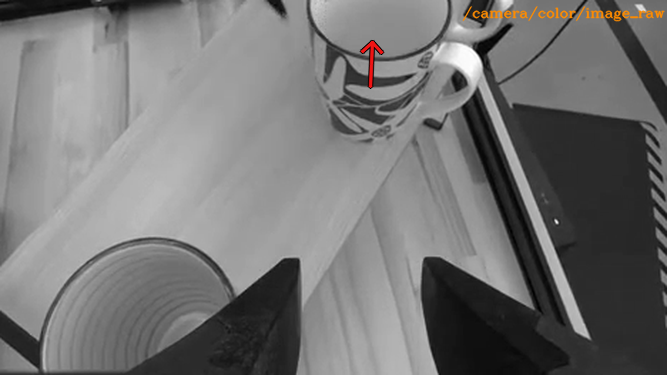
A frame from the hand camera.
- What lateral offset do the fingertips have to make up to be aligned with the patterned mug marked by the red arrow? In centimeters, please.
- Right by 1.9 centimetres.
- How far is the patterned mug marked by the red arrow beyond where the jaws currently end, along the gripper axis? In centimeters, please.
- Approx. 18.8 centimetres.
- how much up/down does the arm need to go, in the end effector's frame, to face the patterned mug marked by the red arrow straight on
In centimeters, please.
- Up by 4.4 centimetres.
